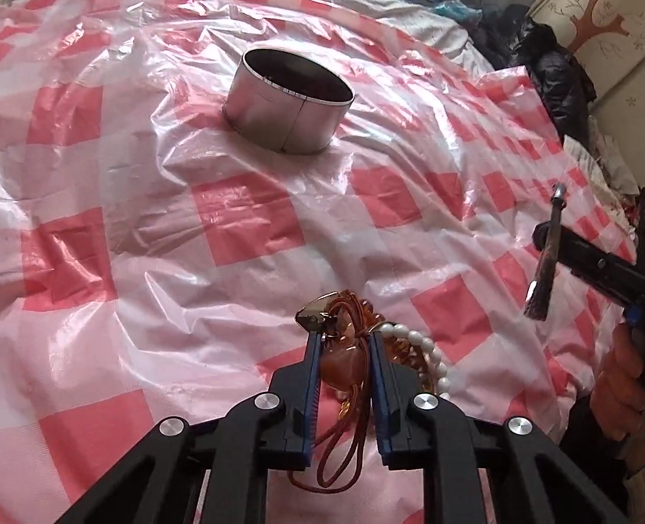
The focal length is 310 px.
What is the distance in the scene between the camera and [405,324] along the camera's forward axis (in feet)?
0.63

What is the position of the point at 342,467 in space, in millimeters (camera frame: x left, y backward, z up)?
(-8, -116, -90)

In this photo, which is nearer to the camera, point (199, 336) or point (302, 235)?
point (199, 336)

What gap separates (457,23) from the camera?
0.80 m

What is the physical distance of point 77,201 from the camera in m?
0.14

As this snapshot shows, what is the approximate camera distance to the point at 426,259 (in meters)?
0.22

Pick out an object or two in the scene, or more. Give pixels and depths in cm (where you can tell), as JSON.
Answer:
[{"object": "amber pendant", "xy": [341, 364], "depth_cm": 10.4}, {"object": "brown cord", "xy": [343, 461]}, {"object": "red-and-white plastic sheet", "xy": [150, 216], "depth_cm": 15.2}, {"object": "white bead bracelet", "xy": [425, 349]}, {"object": "gold charm", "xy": [315, 315]}]

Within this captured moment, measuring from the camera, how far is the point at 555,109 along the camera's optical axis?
66.1cm

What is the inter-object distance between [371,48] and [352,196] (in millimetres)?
413

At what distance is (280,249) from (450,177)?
0.22 m

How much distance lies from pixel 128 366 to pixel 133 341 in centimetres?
1.3

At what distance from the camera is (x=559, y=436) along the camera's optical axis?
19.1 cm

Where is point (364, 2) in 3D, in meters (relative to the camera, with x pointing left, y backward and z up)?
(-0.089, -0.549, 0.614)

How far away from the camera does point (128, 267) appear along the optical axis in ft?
0.46

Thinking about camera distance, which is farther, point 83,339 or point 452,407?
point 83,339

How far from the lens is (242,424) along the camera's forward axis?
6.9 cm

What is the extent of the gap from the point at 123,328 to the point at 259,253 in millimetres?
83

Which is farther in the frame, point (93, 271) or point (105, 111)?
point (105, 111)
